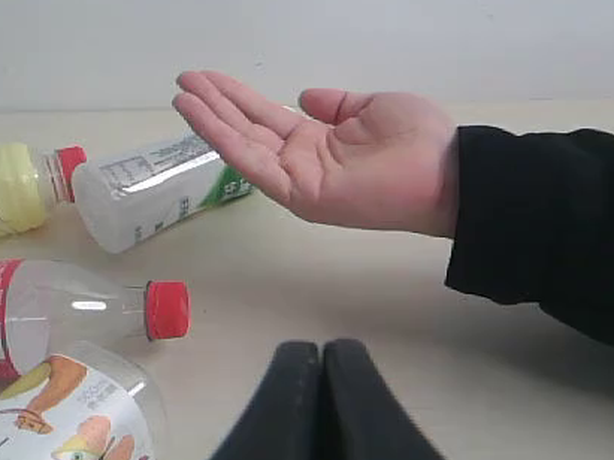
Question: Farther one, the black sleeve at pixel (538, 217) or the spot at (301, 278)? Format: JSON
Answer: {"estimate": "spot at (301, 278)"}

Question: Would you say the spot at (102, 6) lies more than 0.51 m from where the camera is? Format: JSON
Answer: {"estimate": true}

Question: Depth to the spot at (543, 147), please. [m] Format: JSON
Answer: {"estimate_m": 0.324}

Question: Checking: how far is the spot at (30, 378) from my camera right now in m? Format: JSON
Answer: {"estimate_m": 0.323}

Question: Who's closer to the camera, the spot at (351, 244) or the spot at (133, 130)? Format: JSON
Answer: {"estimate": "spot at (351, 244)"}

